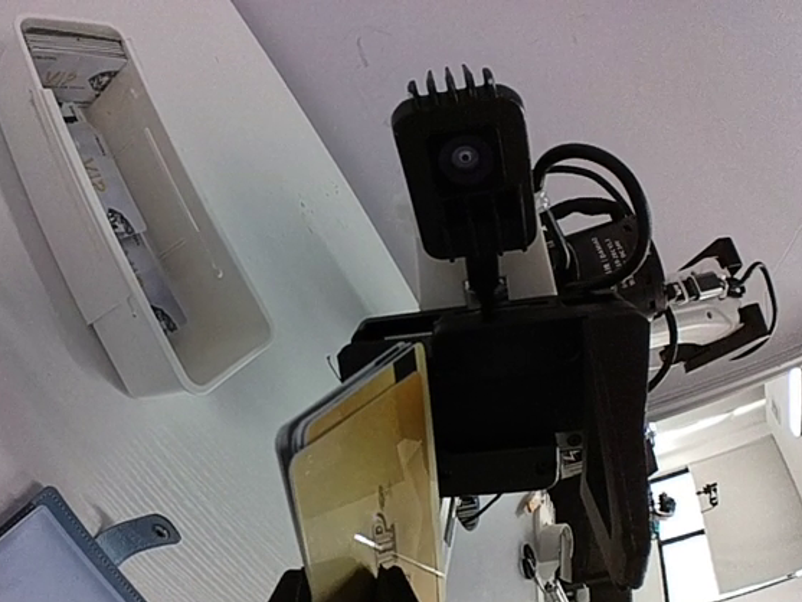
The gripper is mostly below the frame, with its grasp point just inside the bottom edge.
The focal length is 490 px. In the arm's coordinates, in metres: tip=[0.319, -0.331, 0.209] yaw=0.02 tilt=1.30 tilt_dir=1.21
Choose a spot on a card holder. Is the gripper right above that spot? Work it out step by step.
Card holder: at (43, 586)
Spot straight below the gripper: (340, 591)
Offset right in the picture ≈ 0.008 m, ignoring height (the point only appears left of the landing spot because of the viewpoint)
Offset up in the picture ≈ 0.005 m
Picture right, in the arm's axes = (cos(yaw), sin(yaw)) = (cos(0.02), sin(0.02)) = (1.000, 0.020)
Picture up, in the arm's axes = (-sin(yaw), cos(yaw)) = (-0.020, 1.000)
Move = offset right × picture right + offset up × picture up = 0.008 × (1.000, 0.020) + 0.005 × (-0.020, 1.000) = (0.008, 0.005) m
Target = tip + move = (0.319, -0.331) + (0.008, 0.005) = (0.327, -0.326) m
Distance to move = √(0.008² + 0.005²) = 0.009 m
Lined up (within 0.02 m)? 0.009 < 0.02, so yes
